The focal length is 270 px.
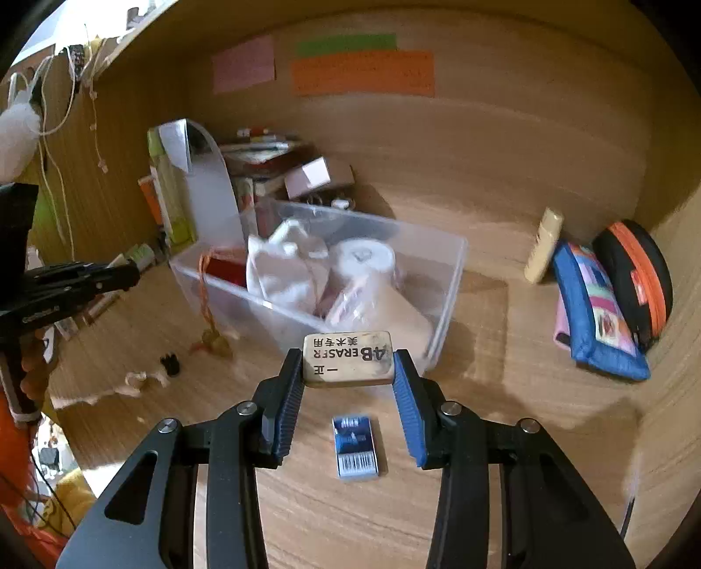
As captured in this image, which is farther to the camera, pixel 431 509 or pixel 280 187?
pixel 280 187

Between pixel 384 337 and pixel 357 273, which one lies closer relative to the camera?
pixel 384 337

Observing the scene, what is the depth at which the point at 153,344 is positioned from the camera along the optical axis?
0.250m

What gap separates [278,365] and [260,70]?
1.425 feet

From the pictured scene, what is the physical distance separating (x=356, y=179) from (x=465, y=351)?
0.283 meters

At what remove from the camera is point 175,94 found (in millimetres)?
347

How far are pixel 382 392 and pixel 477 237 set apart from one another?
0.889ft

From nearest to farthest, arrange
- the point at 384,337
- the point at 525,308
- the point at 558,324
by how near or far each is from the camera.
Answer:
the point at 384,337
the point at 558,324
the point at 525,308

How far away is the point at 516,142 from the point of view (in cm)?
24.7

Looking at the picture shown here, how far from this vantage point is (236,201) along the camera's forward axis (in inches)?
13.88

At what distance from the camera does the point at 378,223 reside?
28.3cm

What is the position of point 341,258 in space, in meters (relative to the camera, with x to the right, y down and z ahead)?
(-0.003, -0.031, 0.251)

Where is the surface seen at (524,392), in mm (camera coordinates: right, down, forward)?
(159, 90, 191)

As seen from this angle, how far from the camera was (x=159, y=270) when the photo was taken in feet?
1.198

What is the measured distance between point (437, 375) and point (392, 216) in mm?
255

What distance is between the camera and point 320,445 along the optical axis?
0.175 metres

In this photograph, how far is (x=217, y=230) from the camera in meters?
0.277

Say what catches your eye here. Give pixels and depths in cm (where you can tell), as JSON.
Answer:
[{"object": "black-orange case", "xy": [635, 280]}, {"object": "gourd charm", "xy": [215, 341], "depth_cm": 23.7}, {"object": "black clip", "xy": [171, 363], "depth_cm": 21.9}, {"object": "blue eraser sleeve", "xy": [355, 446], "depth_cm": 16.8}, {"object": "blue pouch", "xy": [600, 310]}]
